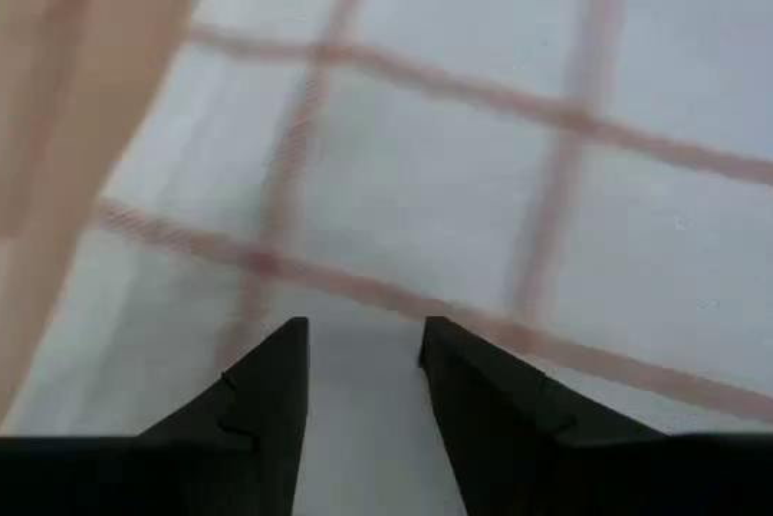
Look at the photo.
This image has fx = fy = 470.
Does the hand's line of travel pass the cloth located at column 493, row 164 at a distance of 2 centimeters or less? No.
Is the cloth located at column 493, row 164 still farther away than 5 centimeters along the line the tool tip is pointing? No.
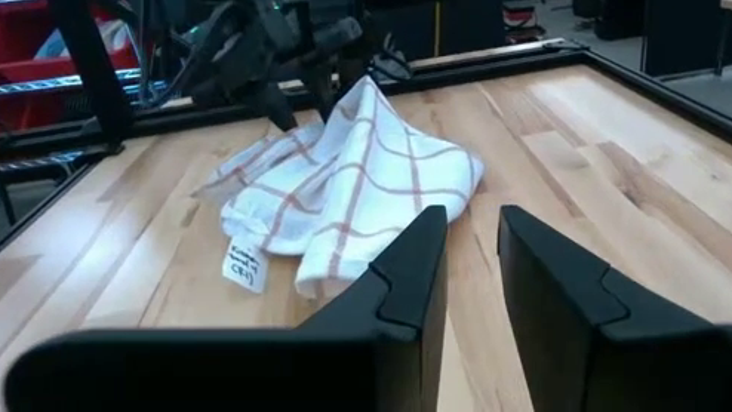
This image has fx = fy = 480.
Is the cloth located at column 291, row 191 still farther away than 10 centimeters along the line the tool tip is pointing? Yes.
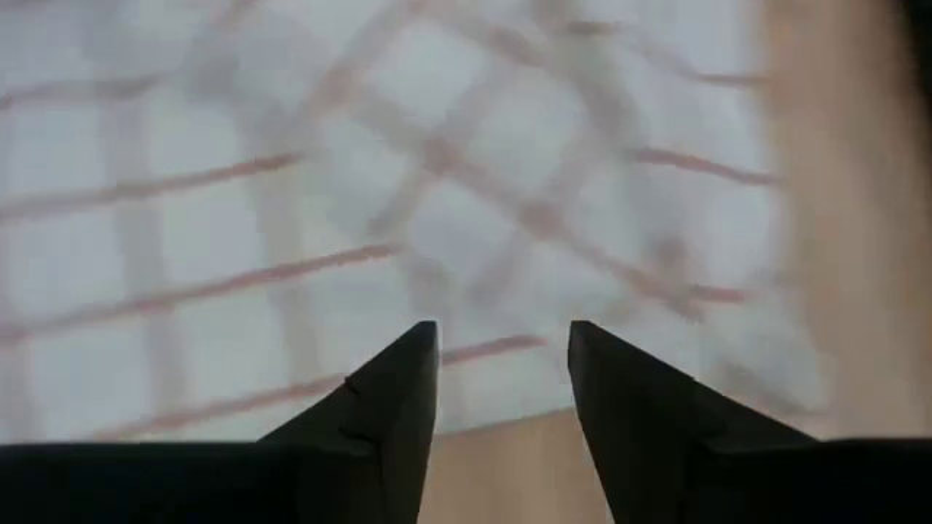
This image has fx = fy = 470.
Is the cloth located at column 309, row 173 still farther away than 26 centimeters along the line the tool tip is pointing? No.
